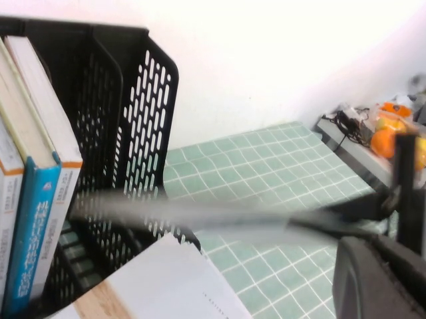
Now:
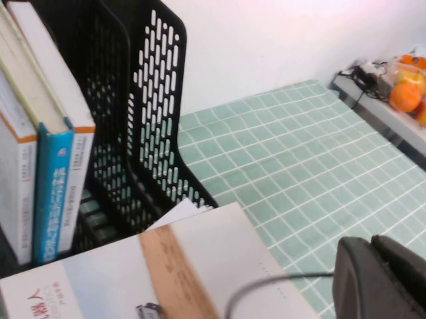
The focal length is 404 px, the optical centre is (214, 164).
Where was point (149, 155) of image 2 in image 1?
[133, 188]
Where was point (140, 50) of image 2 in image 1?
[132, 87]
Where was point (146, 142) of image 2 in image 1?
[131, 175]
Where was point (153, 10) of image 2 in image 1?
[147, 51]
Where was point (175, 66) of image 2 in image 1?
[165, 104]
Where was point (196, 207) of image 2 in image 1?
[177, 243]
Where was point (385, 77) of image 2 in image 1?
[366, 123]
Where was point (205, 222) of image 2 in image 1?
[185, 260]
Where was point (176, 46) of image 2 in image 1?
[167, 85]
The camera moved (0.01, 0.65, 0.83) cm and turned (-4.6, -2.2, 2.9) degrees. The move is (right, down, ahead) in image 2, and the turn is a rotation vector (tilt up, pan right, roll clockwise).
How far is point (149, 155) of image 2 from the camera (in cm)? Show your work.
Match in image 1: (133, 188)
Lens distortion: small
With the camera's turn undone = (133, 188) rotated by (4.6, 2.2, -2.9) degrees = (150, 159)
Parallax in y = 159 - 155 = 4 px, too small to triangulate
Depth ~ 57.2 cm
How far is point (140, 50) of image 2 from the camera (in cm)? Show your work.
Match in image 1: (132, 87)
Lens distortion: small
With the camera's turn undone = (132, 87) rotated by (4.6, 2.2, -2.9) degrees = (142, 57)
Parallax in y = 57 - 50 = 7 px, too small to triangulate
Depth ~ 52.1 cm
